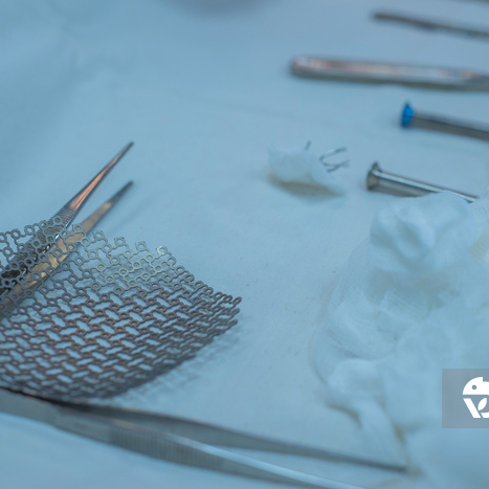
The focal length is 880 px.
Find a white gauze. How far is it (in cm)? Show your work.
Position in the image: (303, 170)
Endpoints: (269, 156), (345, 187)
Span in the image = √((345 − 269)² + (187 − 156)²) = 82 px
Actual span ≈ 3.4 cm
Depth = focal length × actual span ÷ span in the image = 880 × 3.4 ÷ 82 = 36.5 cm
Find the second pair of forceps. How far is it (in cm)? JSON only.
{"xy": [14, 274], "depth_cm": 31.5}
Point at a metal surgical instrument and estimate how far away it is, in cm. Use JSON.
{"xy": [445, 78], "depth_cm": 45.6}
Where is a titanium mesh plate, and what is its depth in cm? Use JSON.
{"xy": [81, 312], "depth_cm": 31.0}
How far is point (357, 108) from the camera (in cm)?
43.8
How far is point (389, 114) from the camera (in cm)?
43.5
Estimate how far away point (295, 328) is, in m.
0.32
